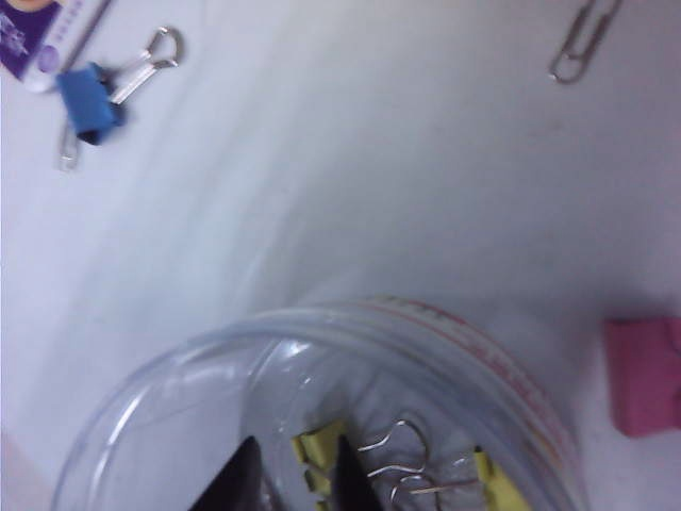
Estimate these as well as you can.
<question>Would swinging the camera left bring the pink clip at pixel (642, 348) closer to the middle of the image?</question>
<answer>no</answer>
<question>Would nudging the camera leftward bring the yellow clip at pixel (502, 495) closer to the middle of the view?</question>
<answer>no</answer>
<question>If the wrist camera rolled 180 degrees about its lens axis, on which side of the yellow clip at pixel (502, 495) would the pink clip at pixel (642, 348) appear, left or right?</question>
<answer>left</answer>
